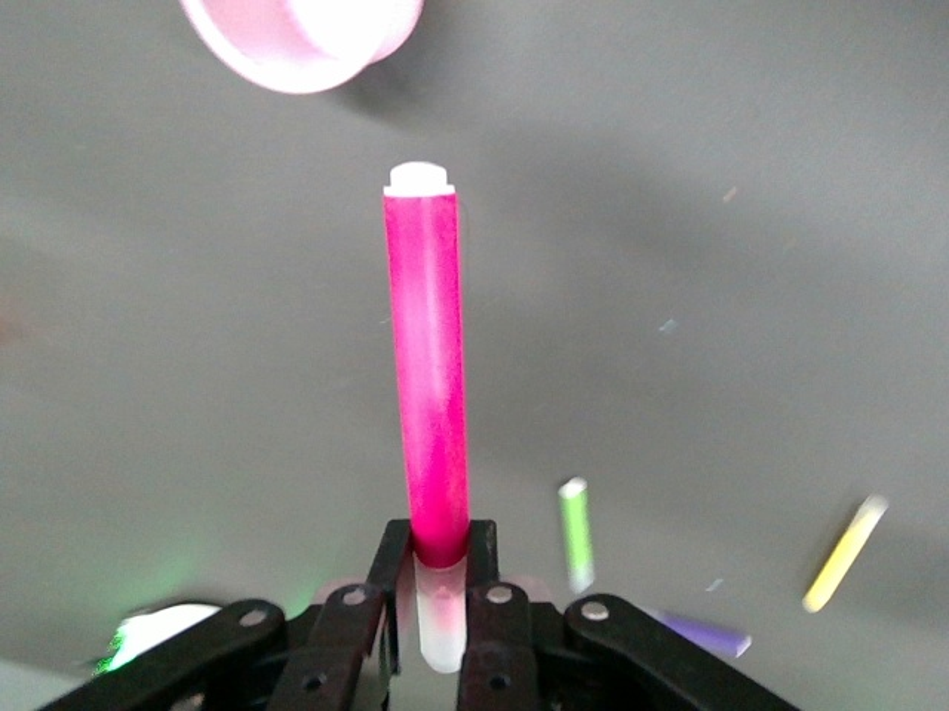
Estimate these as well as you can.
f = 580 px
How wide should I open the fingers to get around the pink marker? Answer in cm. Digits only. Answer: 1.4
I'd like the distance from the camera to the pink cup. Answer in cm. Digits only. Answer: 32.2
